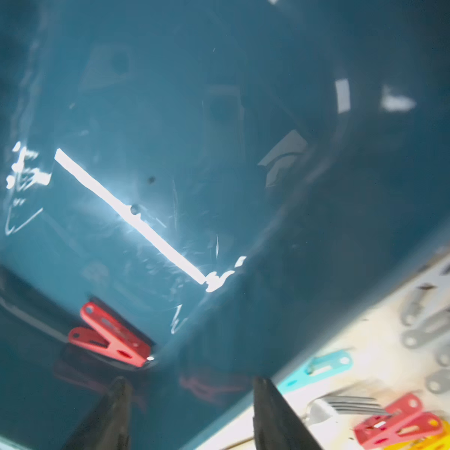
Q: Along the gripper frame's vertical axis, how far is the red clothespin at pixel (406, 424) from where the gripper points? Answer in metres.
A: down: 0.117
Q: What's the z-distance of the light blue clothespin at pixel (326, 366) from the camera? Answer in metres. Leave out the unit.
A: 0.179
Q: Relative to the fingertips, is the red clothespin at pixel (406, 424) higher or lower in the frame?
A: lower
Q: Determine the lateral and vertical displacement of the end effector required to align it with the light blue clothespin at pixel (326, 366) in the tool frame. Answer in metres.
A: right: 0.094 / down: 0.071
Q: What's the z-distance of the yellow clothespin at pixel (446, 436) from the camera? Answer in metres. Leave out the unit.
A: 0.185
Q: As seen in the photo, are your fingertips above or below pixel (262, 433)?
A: above
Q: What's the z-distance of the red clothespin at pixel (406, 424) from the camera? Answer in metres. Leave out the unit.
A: 0.190
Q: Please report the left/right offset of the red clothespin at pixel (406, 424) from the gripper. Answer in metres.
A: right: 0.161
